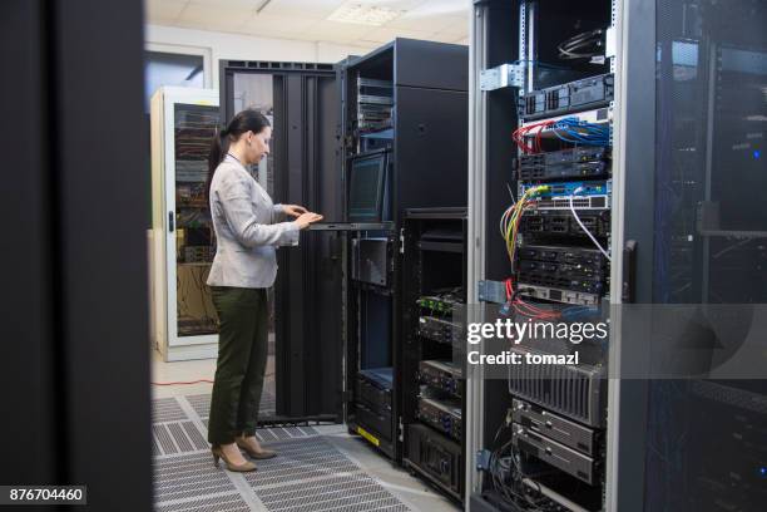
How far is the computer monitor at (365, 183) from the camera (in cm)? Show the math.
Opposite edges: (369, 154), (365, 221)
Physical size ≈ 29.8 cm
Apparent size = √((369 − 365)² + (221 − 154)²) = 67 px
Focal length ≈ 690 px
Distance = focal length × physical size / apparent size = 690 × 29.8 / 67 = 306.9 cm
